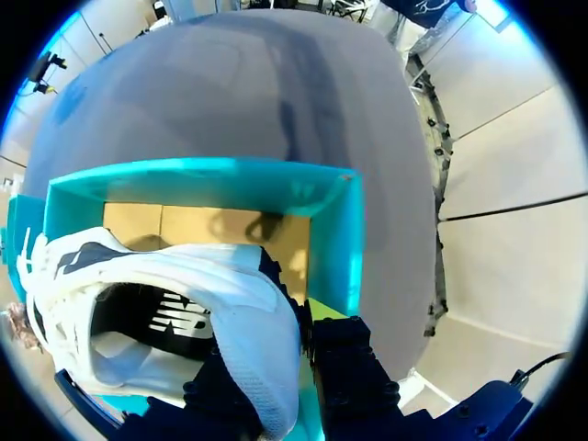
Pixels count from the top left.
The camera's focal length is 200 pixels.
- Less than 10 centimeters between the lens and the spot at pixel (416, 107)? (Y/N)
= N
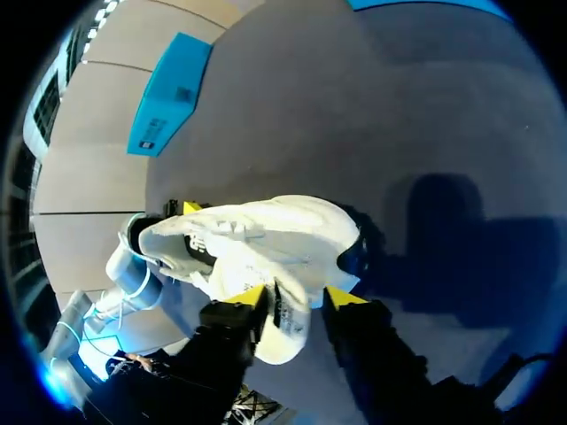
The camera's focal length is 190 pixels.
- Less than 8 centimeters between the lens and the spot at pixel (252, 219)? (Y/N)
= N
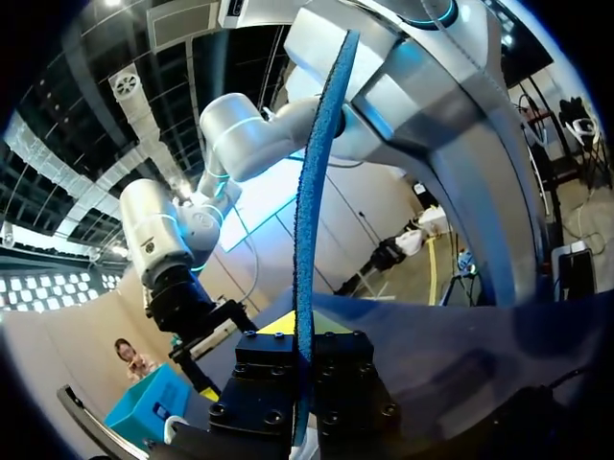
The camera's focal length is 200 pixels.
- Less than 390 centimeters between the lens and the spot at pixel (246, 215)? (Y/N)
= Y
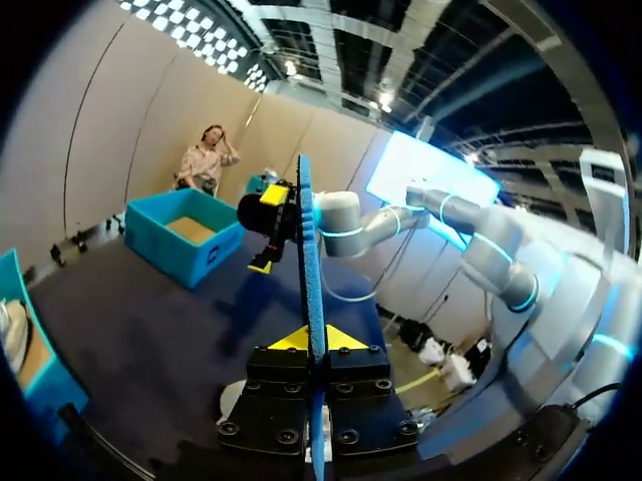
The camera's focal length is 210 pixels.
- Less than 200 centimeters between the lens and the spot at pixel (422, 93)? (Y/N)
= N
